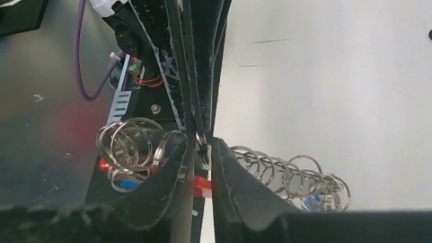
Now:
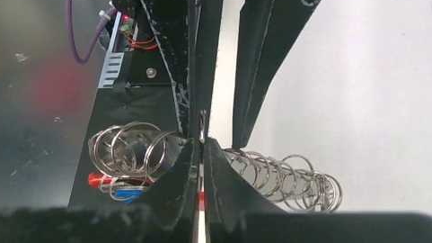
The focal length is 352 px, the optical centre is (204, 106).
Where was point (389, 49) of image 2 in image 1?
[386, 80]
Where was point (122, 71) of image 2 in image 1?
[129, 108]
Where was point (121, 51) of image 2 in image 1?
[129, 90]
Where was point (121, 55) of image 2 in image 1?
[129, 93]
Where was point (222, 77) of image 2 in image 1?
[223, 112]
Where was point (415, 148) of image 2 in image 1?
[416, 178]
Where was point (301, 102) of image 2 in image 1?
[300, 134]
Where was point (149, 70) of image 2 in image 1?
[154, 107]
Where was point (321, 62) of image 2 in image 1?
[319, 94]
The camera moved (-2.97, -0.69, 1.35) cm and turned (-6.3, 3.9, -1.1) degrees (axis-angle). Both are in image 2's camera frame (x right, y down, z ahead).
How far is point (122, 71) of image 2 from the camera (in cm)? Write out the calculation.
Same point in image 1: (129, 108)
Lens distortion: small
Without the rotation = (129, 108) rotated by (6.3, -3.9, 1.1) degrees = (103, 67)
Parallax in x = 103 − 122 = -19 px
Pixels from centre = 103 − 204 = -101 px
Depth = (focal length × move right − pixels from centre × move ahead) / parallax = (352 × (-2.97) − (-101) × 1.35) / (-19) = (-1045.44 − (-136.35)) / (-19) = -909.09 / (-19) = 47.8 cm
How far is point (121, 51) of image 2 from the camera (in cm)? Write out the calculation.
Same point in image 1: (129, 90)
Lens distortion: small
Without the rotation = (129, 90) rotated by (6.3, -3.9, 1.1) degrees = (103, 49)
Parallax in x = 103 − 121 = -18 px
Pixels from centre = 103 − 204 = -101 px
Depth = (focal length × move right − pixels from centre × move ahead) / parallax = (352 × (-2.97) − (-101) × 1.35) / (-18) = (-1045.44 − (-136.35)) / (-18) = -909.09 / (-18) = 50.5 cm
